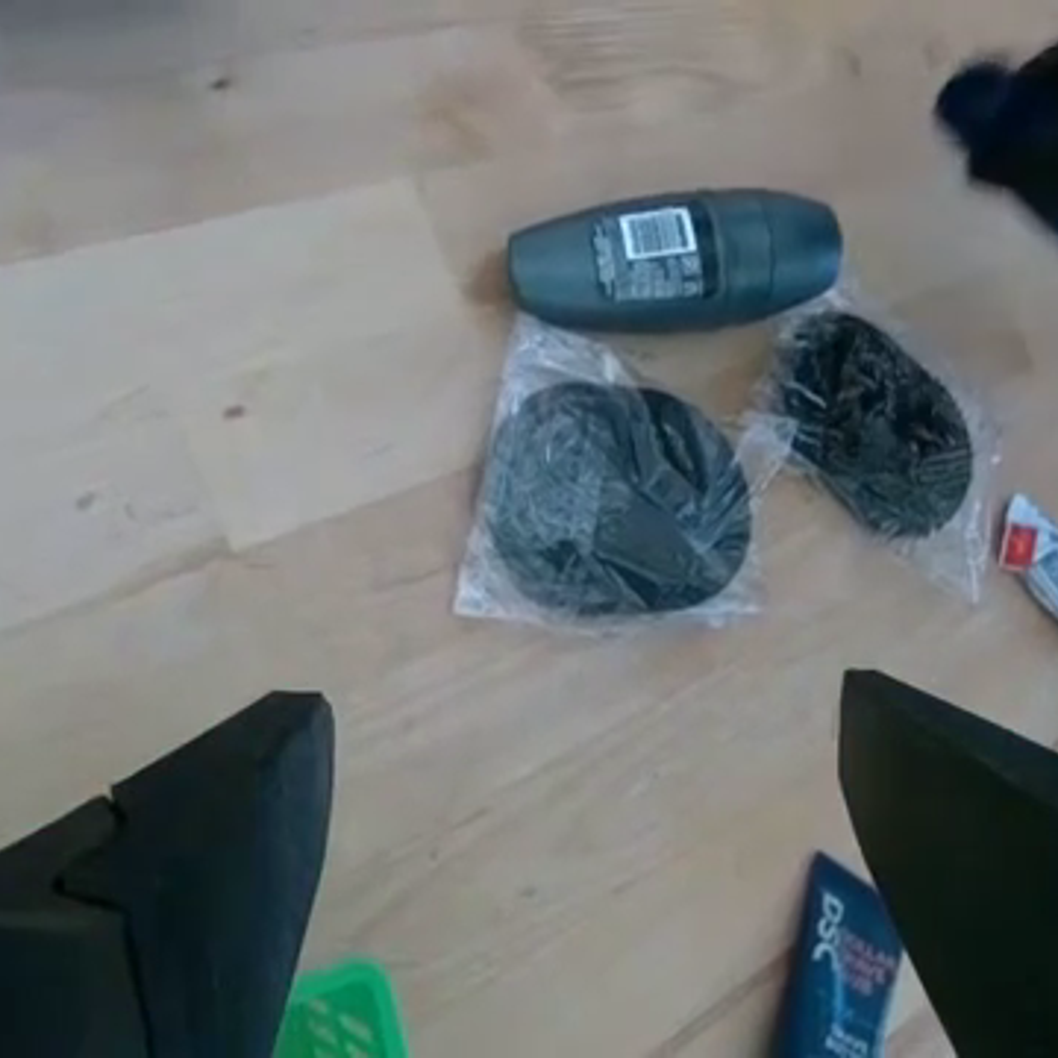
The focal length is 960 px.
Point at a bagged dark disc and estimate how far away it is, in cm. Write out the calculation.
Pixel: (612, 498)
Opposite edges: (617, 386), (617, 612)
Span in pixels = 612 - 386 = 226 px
Physical span ≈ 7.4 cm
Distance from the camera = focal length × physical span / span in pixels = 960 × 7.4 / 226 = 31.4 cm
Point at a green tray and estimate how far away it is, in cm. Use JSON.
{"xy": [345, 1012], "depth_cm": 20.4}
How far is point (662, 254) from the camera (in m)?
0.299
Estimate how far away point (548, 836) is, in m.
0.288
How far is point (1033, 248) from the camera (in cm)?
42.5
